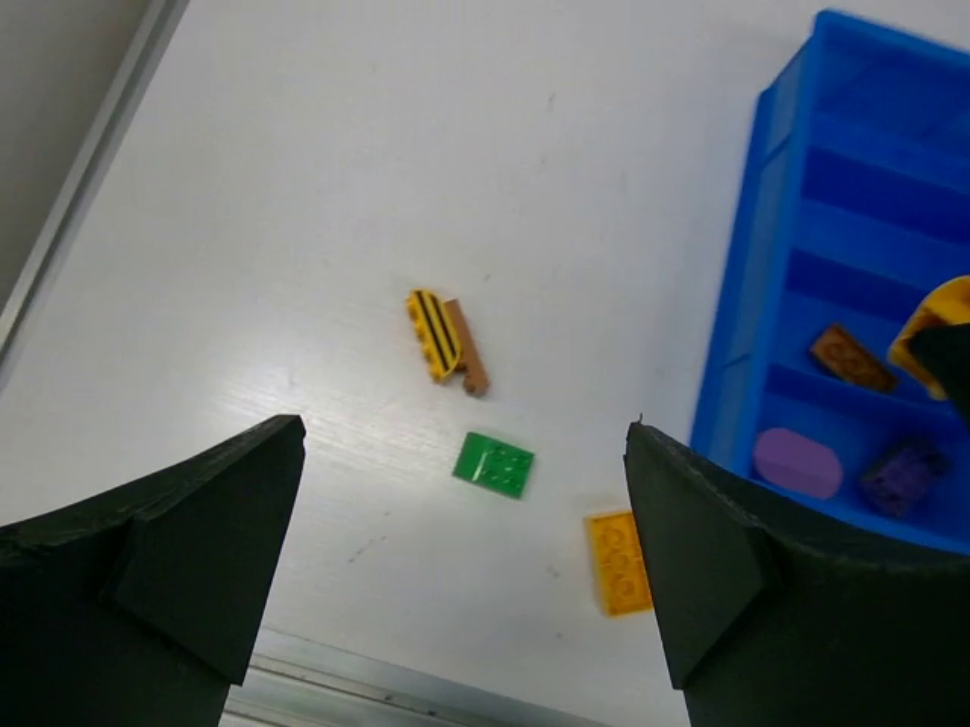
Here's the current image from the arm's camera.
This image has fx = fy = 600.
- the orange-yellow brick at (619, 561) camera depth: 39 cm
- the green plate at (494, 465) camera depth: 39 cm
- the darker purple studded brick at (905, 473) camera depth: 41 cm
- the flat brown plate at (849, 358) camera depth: 43 cm
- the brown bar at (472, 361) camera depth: 39 cm
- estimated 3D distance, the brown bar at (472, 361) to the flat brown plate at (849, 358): 28 cm
